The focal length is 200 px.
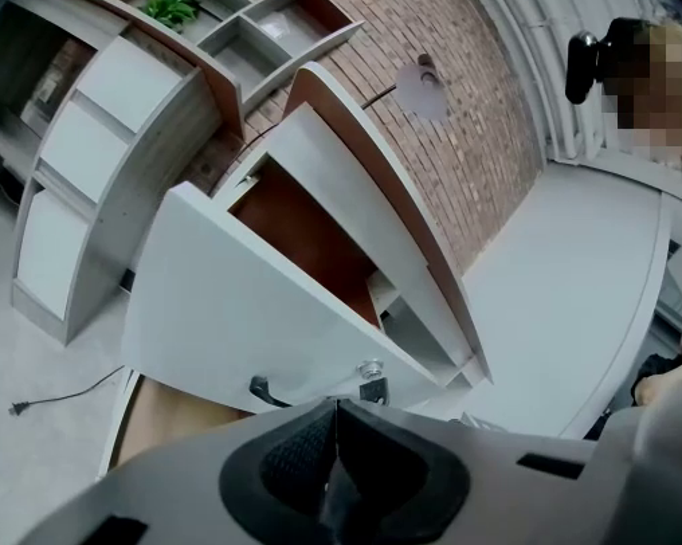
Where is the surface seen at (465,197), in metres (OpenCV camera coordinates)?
(0.717, -0.447, 1.072)

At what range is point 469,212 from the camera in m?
1.125

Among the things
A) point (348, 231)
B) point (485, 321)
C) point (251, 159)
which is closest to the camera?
point (251, 159)

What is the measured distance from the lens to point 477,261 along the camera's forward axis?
129.9 centimetres

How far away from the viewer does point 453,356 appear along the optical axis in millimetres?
586

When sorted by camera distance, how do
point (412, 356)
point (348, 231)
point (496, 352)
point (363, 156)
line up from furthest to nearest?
point (496, 352)
point (412, 356)
point (348, 231)
point (363, 156)

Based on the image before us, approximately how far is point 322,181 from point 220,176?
59.3 centimetres

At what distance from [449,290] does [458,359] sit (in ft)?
1.264

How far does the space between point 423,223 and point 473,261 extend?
51.79 inches

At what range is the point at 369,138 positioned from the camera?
0.204 metres

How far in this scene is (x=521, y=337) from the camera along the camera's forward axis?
0.846 metres

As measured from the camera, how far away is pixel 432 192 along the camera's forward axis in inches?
38.60

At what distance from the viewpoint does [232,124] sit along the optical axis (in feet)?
1.562

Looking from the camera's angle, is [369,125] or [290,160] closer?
[369,125]

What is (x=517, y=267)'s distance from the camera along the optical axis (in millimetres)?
1075

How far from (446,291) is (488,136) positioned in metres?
1.211

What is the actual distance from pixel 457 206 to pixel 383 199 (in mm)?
1017

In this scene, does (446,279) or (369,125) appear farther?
(446,279)

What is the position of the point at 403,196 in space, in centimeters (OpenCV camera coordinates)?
(8.1, -10.0, 25.6)

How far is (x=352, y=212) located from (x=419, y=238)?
11.8 centimetres

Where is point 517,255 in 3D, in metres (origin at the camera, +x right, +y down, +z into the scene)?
(1.158, -0.142, 1.115)

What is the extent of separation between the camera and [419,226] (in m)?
0.286

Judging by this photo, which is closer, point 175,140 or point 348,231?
point 348,231
